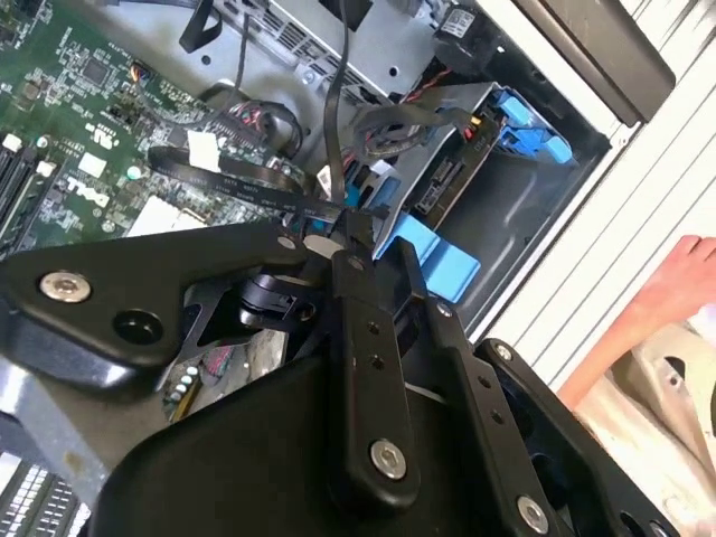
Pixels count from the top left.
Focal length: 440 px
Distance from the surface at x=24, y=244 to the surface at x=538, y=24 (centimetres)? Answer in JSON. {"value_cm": 32.8}
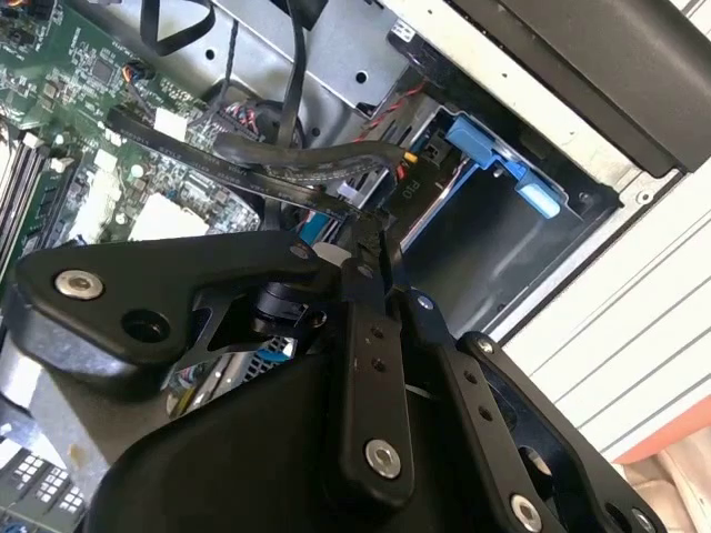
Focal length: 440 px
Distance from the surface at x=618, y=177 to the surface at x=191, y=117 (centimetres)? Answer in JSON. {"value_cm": 24.7}
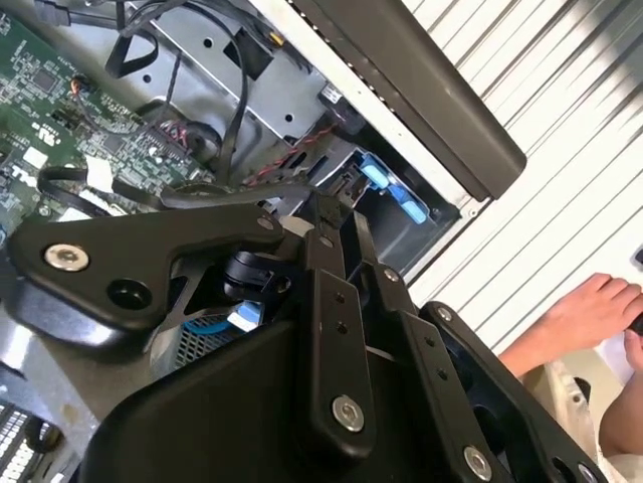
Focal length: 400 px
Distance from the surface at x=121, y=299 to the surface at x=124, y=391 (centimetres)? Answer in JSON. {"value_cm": 1.6}
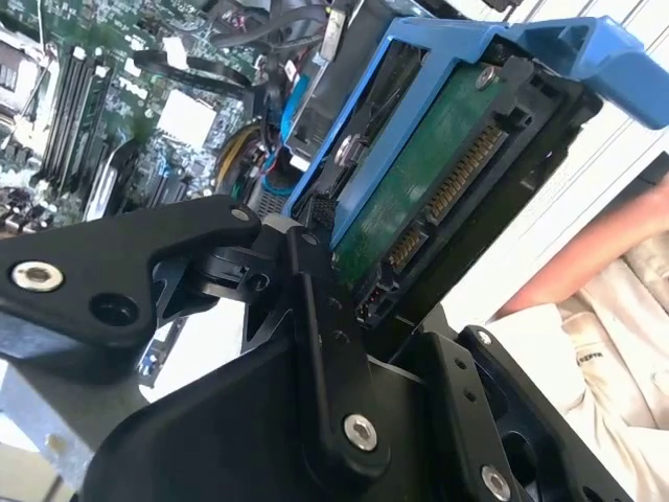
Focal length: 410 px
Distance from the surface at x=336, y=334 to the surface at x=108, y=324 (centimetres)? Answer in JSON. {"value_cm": 4.0}
